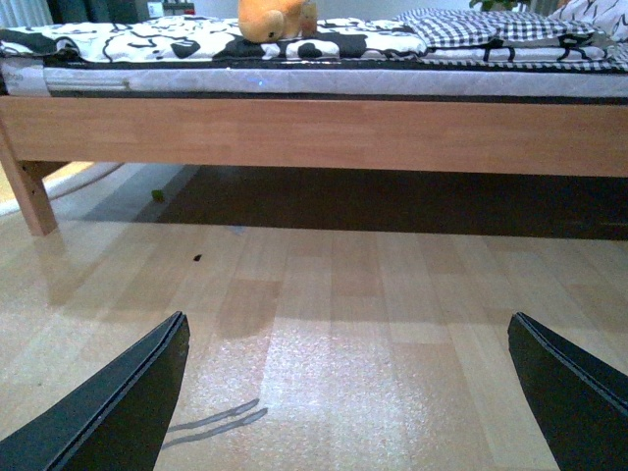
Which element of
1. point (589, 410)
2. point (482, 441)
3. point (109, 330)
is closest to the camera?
point (589, 410)

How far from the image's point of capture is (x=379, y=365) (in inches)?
30.64

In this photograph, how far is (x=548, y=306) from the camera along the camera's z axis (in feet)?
3.036

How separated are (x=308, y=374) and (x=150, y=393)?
0.717 metres

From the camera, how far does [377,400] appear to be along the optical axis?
2.308 feet

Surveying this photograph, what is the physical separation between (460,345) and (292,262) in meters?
0.476

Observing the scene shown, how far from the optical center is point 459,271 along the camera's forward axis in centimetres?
104.5

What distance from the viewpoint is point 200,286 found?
992mm

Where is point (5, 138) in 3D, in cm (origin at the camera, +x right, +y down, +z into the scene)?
(-81.7, -26.8, 102.3)

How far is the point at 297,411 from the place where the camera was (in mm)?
682

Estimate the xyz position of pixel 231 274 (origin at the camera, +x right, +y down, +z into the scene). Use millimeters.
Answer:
(-219, 90, 1031)

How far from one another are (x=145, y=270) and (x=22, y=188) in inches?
17.19

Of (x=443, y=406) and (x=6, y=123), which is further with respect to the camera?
(x=6, y=123)

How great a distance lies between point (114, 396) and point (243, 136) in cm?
96.4

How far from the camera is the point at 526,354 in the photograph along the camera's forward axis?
9.3cm

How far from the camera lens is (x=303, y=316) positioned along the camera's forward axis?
90.3cm

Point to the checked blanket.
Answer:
(481, 27)

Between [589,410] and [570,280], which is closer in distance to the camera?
[589,410]
